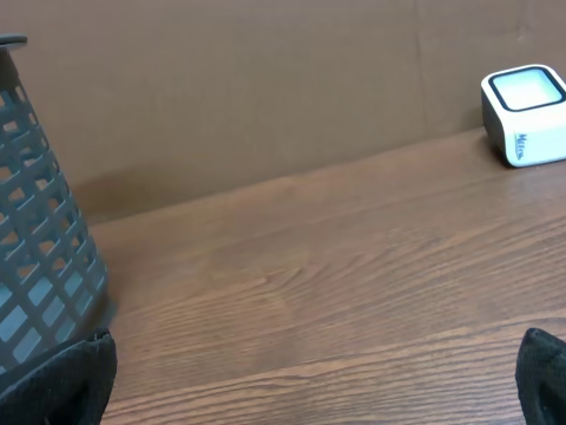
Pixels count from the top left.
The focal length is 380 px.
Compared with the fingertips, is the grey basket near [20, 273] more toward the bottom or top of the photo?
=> Top.
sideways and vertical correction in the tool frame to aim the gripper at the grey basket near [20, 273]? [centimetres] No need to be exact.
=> Left by 23 centimetres, down by 10 centimetres.
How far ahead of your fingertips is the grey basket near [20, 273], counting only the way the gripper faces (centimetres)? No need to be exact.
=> 18 centimetres.
